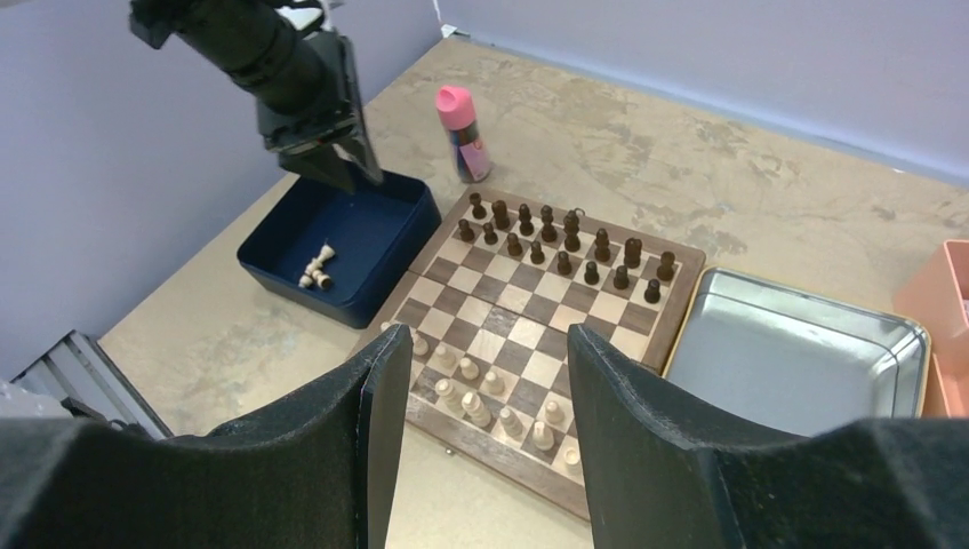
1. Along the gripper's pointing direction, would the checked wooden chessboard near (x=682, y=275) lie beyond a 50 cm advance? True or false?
false
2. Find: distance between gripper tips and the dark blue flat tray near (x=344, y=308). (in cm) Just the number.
40.2
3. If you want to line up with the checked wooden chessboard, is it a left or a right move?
right
